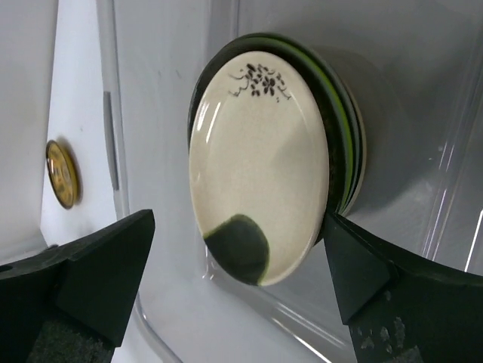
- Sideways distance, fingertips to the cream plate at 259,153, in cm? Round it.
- right 1 centimeter
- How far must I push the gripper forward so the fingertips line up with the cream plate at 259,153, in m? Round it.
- 0.04 meters
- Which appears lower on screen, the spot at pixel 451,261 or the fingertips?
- the spot at pixel 451,261
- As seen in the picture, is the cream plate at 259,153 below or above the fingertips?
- above
